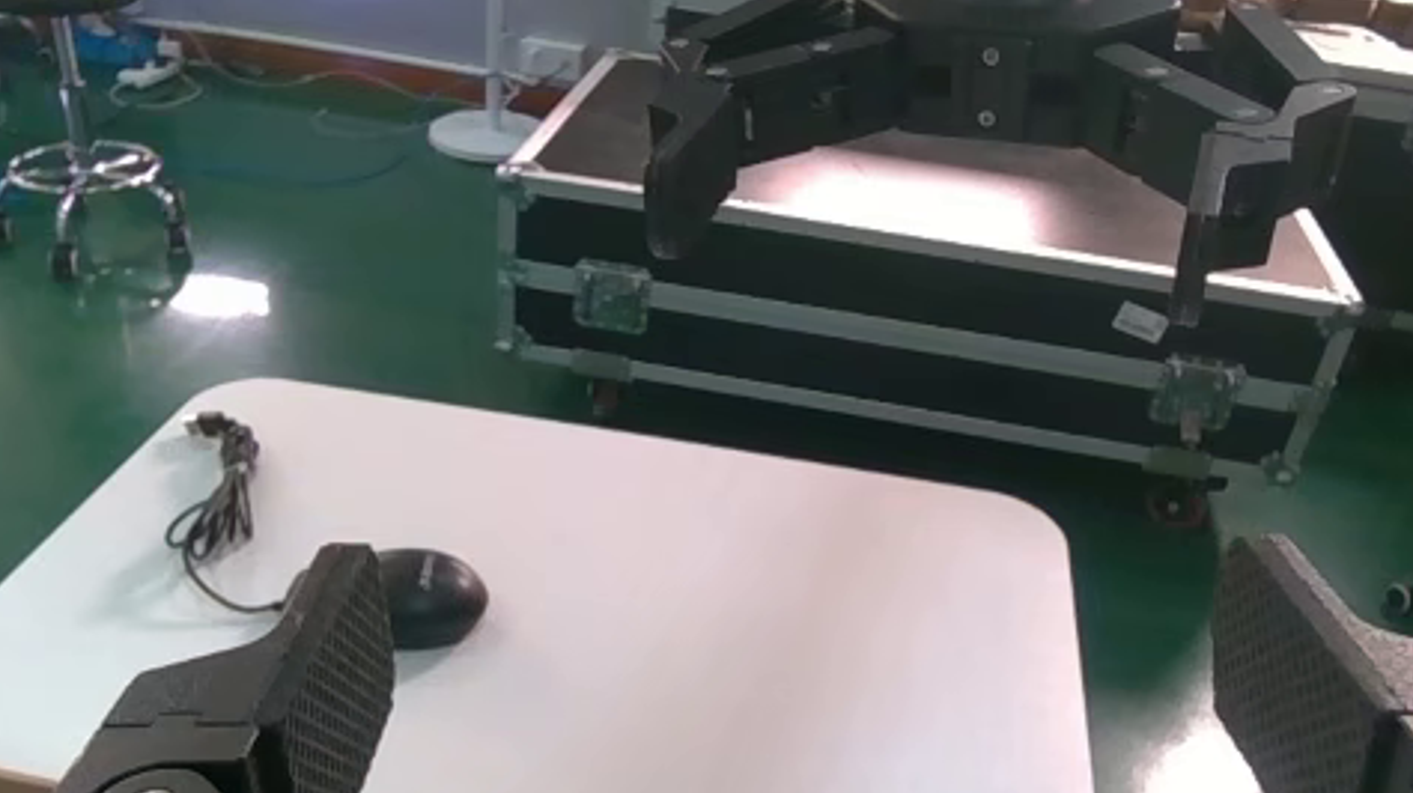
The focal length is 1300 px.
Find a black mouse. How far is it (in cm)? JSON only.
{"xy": [421, 591], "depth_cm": 67.3}
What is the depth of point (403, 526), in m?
0.77
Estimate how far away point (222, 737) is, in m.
0.12
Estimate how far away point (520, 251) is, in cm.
200.8
